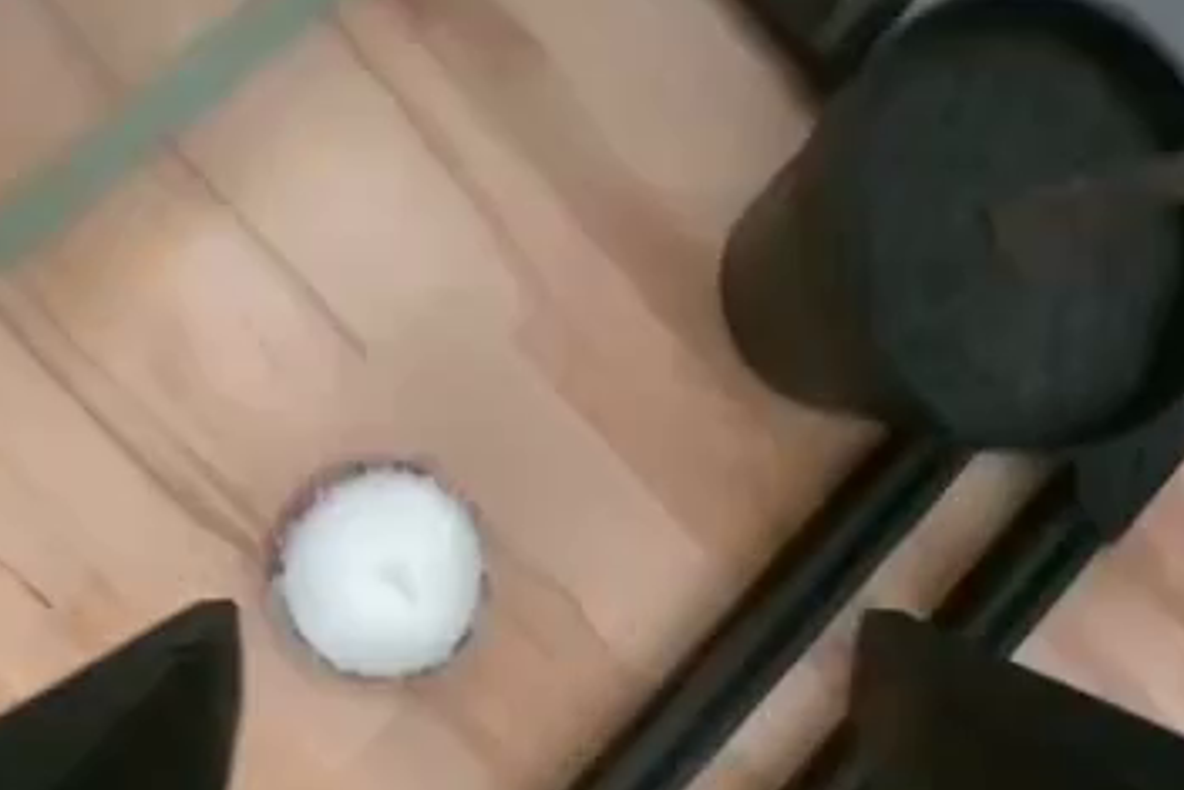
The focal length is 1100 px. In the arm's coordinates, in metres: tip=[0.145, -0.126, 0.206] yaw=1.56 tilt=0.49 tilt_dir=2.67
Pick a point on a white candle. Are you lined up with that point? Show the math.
White candle: at (378, 569)
Where the gripper would land: (318, 587)
Gap right in the picture ≈ 0.015 m
Gap up in the picture ≈ 0.005 m
Picture right, in the arm's axes = (cos(yaw), sin(yaw)) = (cos(1.56), sin(1.56)) = (0.011, 1.000)
Picture up, in the arm's axes = (-sin(yaw), cos(yaw)) = (-1.000, 0.011)
Move = gap right × picture right + gap up × picture up = 0.015 × (0.011, 1.000) + 0.005 × (-1.000, 0.011) = (-0.005, 0.015) m
Goal = tip + move = (0.145, -0.126) + (-0.005, 0.015) = (0.140, -0.111) m
Length of the move = √((-0.005)² + 0.015²) = 0.016 m
Lined up (within 0.02 m)? 0.016 < 0.02, so yes
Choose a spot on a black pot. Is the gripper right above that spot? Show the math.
Black pot: at (1024, 210)
Where the gripper would land: (318, 587)
Gap right in the picture ≈ 0.149 m
Gap up in the picture ≈ 0.090 m
Picture right, in the arm's axes = (cos(yaw), sin(yaw)) = (cos(1.56), sin(1.56)) = (0.011, 1.000)
Picture up, in the arm's axes = (-sin(yaw), cos(yaw)) = (-1.000, 0.011)
Move = gap right × picture right + gap up × picture up = 0.149 × (0.011, 1.000) + 0.090 × (-1.000, 0.011) = (-0.088, 0.150) m
Goal = tip + move = (0.145, -0.126) + (-0.088, 0.150) = (0.057, 0.024) m
Length of the move = √((-0.088)² + 0.150²) = 0.174 m
Lined up (within 0.02 m)? 0.174 ≥ 0.02, so no
